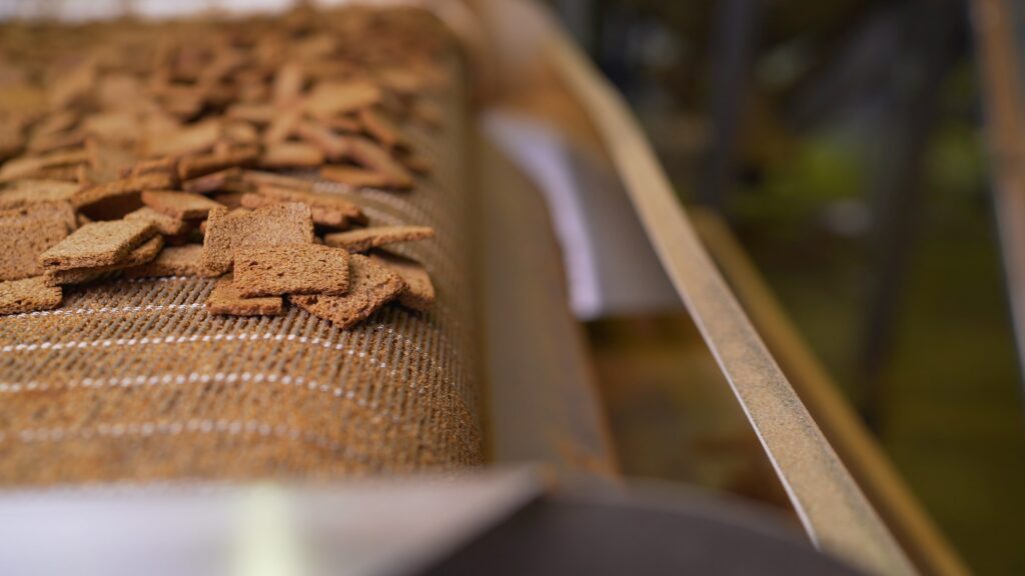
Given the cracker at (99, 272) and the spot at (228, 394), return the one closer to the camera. That's the spot at (228, 394).
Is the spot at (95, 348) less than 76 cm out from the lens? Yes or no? Yes
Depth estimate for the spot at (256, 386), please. The camera is 29.2 cm from the spot at (256, 386).
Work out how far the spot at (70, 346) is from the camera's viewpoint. Its depth is about 31.0 cm.
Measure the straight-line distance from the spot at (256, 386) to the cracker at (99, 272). Best guess: 8.1 cm.
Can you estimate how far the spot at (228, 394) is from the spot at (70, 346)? About 5.5 cm, straight-line.
